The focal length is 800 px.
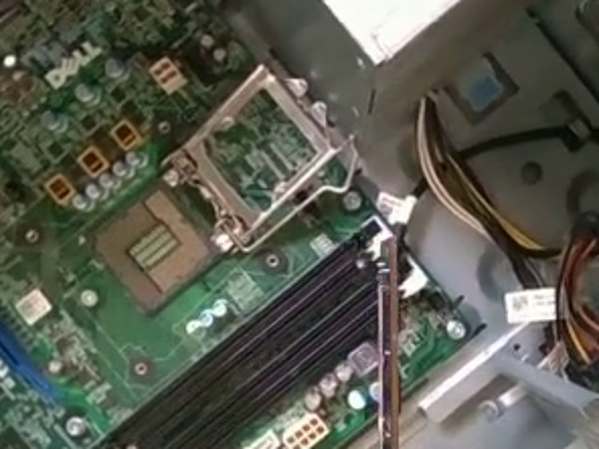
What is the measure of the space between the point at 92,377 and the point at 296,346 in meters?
0.09

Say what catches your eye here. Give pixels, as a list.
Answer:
- tilted ram (391, 405)

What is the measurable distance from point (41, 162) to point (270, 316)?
0.12 metres

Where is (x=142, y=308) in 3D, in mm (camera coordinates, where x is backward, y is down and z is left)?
(-349, 37, 68)

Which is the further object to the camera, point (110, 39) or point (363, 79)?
point (110, 39)

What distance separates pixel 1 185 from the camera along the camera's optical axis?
0.36 meters

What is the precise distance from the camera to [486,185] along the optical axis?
1.172ft

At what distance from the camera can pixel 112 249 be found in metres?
0.35

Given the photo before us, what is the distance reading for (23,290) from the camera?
0.35m

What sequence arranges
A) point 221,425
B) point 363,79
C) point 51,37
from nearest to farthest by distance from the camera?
point 363,79
point 221,425
point 51,37

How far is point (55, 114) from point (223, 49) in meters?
0.08

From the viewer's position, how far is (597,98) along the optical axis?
14.04 inches

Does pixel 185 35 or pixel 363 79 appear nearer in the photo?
pixel 363 79

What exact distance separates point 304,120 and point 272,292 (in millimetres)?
75

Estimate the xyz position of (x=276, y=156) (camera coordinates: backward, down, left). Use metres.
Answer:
(-0.354, -0.029, 0.010)

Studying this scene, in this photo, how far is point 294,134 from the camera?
35.4 centimetres

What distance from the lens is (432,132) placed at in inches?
13.39

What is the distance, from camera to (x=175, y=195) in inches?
13.91
